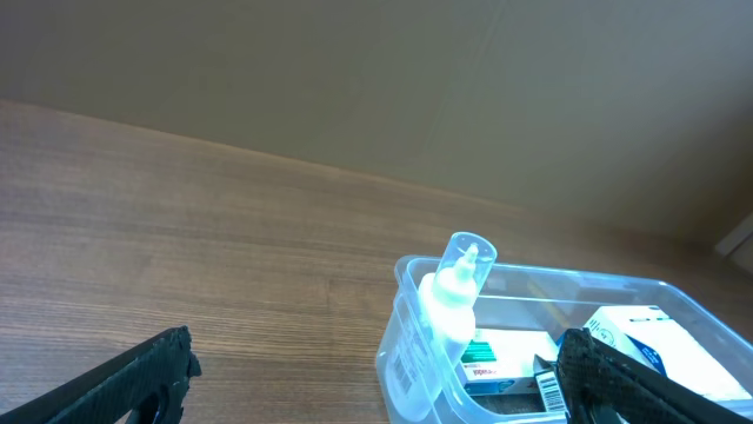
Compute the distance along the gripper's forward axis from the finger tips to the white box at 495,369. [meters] About 0.15 m
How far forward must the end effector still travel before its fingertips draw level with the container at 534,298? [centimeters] About 20 cm
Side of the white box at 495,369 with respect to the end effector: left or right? Right
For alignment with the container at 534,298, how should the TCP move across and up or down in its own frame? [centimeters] 14 cm to the right, then 15 cm down
